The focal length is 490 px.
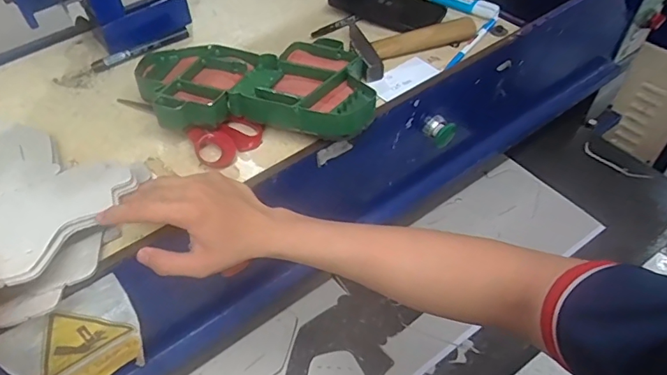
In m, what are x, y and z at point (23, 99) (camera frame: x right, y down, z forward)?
(-0.410, -0.117, 0.621)

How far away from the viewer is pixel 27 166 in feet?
1.675

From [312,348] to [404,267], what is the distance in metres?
0.328

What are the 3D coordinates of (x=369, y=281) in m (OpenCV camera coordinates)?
(0.034, 0.091, 0.477)

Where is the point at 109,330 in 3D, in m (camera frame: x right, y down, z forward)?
(-0.241, 0.153, 0.506)

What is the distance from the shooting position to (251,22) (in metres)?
0.733

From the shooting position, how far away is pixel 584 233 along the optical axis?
86.6cm

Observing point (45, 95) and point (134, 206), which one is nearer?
point (134, 206)

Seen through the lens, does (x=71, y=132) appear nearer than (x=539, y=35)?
Yes

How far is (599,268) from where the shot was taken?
408mm

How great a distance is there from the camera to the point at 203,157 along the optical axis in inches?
22.06

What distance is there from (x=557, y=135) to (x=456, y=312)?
0.665 meters

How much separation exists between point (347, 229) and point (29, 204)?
1.025ft

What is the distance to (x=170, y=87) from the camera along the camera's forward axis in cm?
57.3

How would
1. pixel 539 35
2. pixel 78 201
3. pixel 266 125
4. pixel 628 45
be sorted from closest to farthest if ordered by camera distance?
pixel 78 201
pixel 266 125
pixel 539 35
pixel 628 45

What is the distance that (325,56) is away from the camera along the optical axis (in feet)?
2.080

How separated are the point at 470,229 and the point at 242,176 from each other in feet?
1.563

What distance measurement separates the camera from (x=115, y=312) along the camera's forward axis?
1.624 feet

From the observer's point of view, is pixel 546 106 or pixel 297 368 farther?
pixel 546 106

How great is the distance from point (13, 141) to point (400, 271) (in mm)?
467

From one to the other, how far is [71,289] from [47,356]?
96mm

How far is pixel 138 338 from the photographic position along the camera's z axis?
543 mm

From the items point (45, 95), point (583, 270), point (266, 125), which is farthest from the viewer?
point (45, 95)
